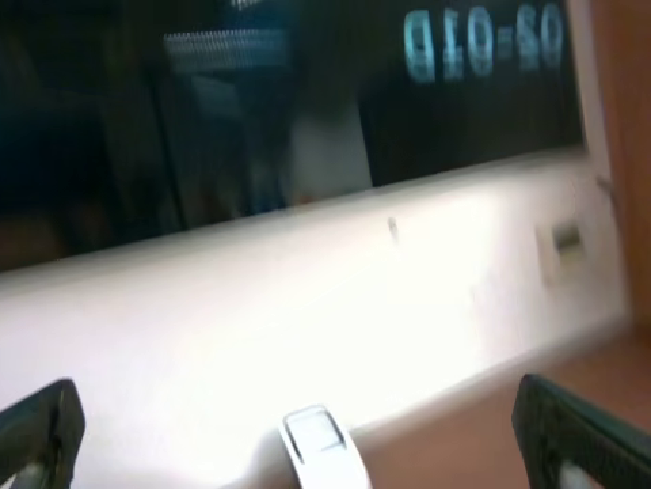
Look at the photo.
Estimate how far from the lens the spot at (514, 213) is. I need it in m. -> 0.893 meters.
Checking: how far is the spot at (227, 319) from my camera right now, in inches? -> I'd say 25.8 inches.
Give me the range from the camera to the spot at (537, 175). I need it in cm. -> The camera is 91.6 centimeters from the spot at (537, 175).
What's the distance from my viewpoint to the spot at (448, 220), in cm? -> About 82.4 centimeters.
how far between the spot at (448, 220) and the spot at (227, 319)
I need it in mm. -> Looks like 439 millimeters.
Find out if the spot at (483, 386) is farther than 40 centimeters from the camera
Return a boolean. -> true
